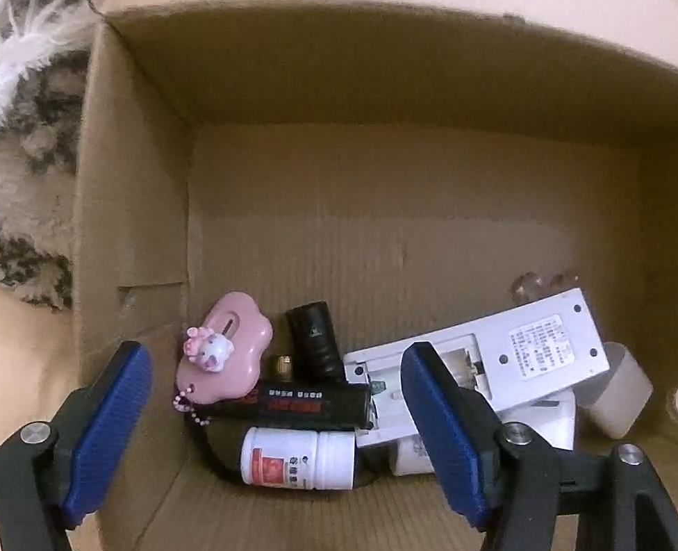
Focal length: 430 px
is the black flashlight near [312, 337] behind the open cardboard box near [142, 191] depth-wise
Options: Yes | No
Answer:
Yes
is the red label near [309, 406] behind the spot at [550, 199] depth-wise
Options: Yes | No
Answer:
No
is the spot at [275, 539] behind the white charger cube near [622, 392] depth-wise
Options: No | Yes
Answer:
No
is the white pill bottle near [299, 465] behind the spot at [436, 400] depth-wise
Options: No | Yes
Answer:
Yes
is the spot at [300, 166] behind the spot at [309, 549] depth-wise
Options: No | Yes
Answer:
Yes
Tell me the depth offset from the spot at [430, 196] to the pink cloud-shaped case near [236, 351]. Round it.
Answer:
-3 cm.
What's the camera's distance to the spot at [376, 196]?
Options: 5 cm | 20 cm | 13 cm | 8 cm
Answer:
20 cm
